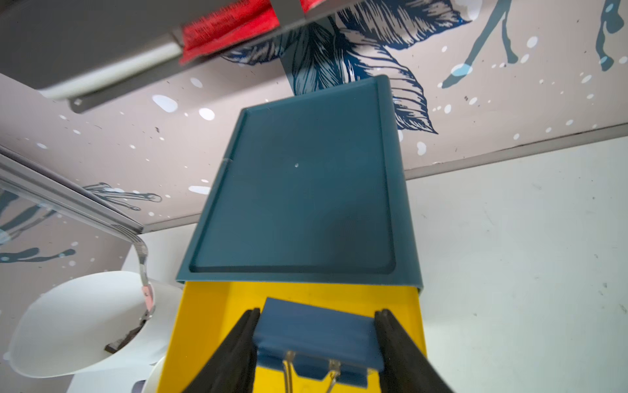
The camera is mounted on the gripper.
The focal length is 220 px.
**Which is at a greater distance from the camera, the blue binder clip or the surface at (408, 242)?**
the surface at (408, 242)

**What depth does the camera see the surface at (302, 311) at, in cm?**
8.6 centimetres

